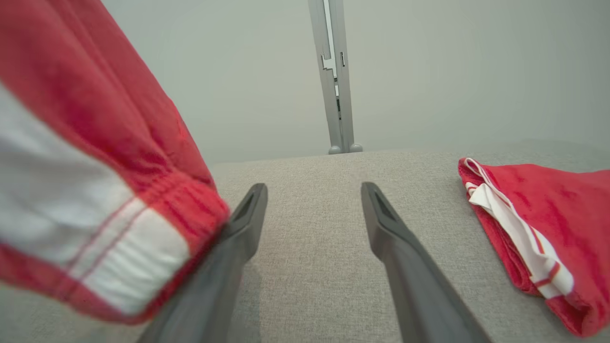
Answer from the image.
Q: What is the depth value of pixel (x=466, y=71) (mm)? Leave out the unit.
A: 554
Q: Please report the distance between the lens and pixel (x=275, y=34). Use mm. Leave out the unit.
A: 587
Q: Pixel (x=51, y=313) from pixel (x=466, y=71), distance (mm)? Leave out the unit.
A: 829
